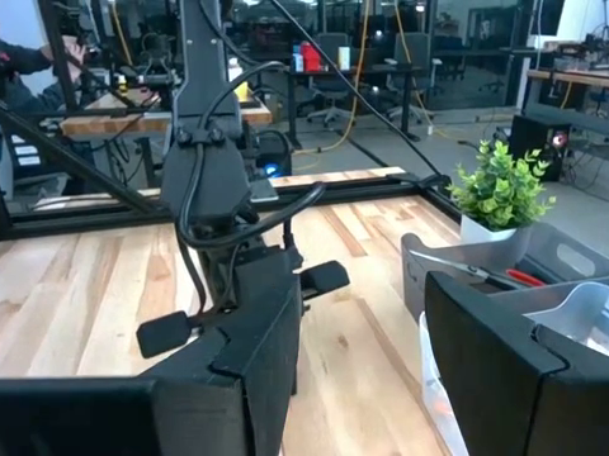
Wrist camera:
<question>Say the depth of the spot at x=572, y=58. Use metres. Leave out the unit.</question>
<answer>3.28</answer>
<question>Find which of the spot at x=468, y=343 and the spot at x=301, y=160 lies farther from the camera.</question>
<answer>spot at x=301, y=160</answer>
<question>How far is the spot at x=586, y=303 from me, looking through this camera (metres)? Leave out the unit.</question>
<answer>0.36</answer>
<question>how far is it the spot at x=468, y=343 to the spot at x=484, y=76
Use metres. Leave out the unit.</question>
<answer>5.57</answer>
